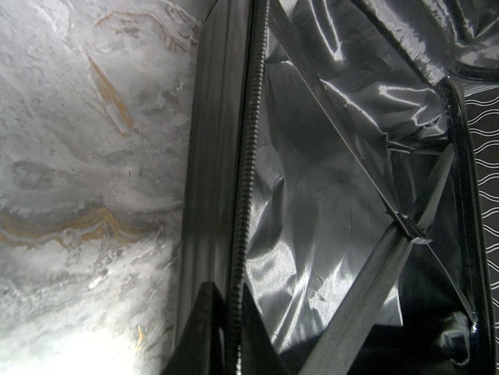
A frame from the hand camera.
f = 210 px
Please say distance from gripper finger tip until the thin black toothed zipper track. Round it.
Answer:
3 cm
